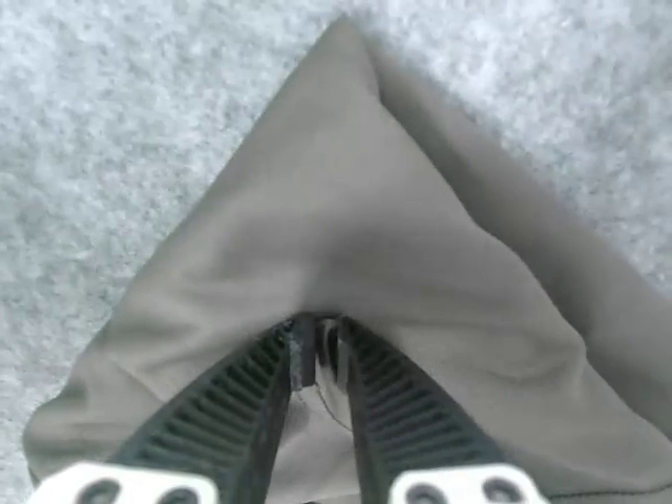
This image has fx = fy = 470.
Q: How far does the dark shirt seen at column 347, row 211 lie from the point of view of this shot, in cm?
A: roughly 10.9 centimetres
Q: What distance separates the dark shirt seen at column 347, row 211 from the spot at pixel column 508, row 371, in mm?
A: roughly 62 millimetres
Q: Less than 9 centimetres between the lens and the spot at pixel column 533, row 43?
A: no
